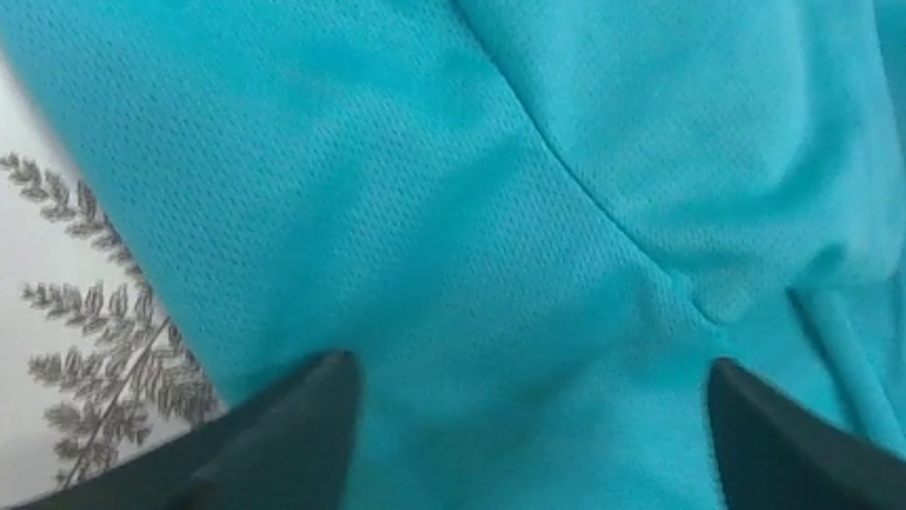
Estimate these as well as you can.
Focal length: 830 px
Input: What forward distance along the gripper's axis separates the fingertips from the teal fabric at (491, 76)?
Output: roughly 0.043 m
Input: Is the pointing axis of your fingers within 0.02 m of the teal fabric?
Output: no
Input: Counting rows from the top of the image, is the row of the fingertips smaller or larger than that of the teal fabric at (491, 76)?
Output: larger
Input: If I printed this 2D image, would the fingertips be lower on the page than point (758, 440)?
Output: no
